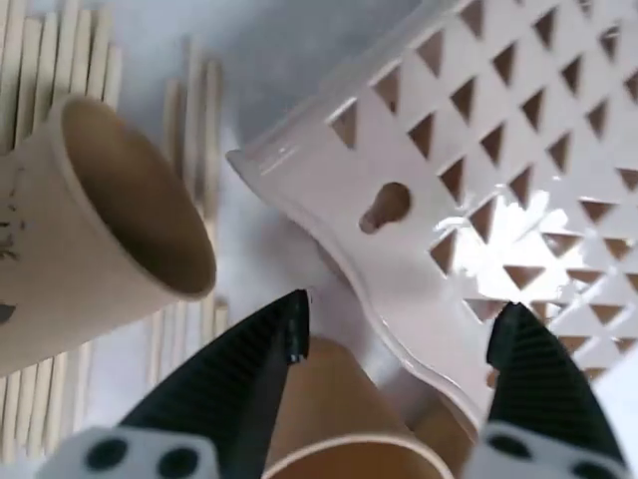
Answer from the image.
**Which is closer to where the photo was taken from, pixel (112, 93) or the paper cup at (339, 419)? Answer in a sentence.**
The paper cup at (339, 419) is closer.

**Work out whether pixel (208, 151) or pixel (380, 272) is the more distant one. Answer in a sentence.**
That would be pixel (208, 151).

**Guess how far pixel (43, 285) is from the lens. In cm, please. Answer in a sentence.**
I'd say 12.9 cm.

**what depth is pixel (17, 261) at
In cm, please. Answer in a sentence.**
It's roughly 12.7 cm from the lens.

